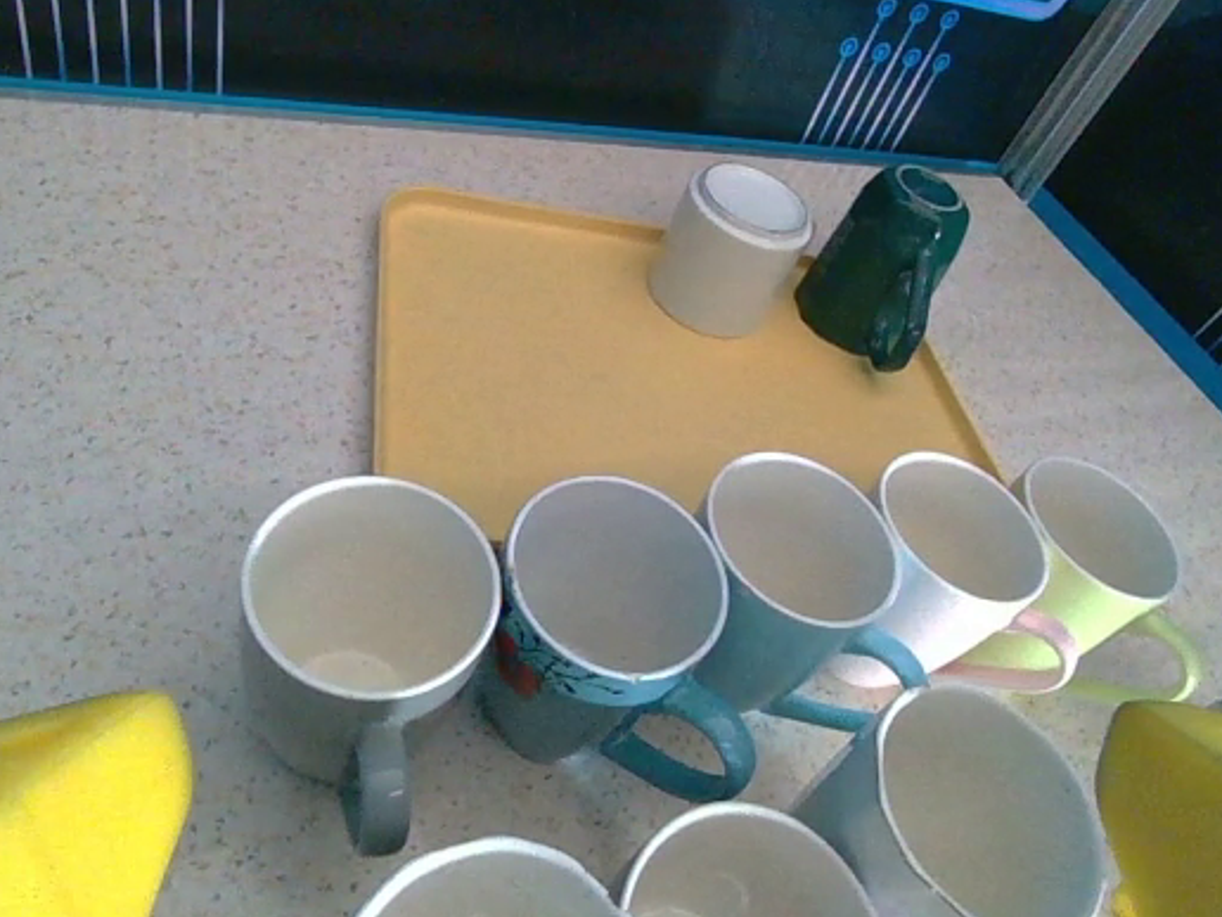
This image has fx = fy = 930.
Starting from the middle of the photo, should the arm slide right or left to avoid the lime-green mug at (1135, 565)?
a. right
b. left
b. left
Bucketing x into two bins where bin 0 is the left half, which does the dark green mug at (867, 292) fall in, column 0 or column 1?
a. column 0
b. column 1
b. column 1
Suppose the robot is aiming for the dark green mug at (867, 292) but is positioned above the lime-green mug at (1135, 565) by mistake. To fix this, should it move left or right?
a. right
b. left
b. left
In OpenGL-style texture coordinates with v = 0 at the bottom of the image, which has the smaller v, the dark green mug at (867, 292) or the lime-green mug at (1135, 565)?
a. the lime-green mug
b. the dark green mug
a. the lime-green mug
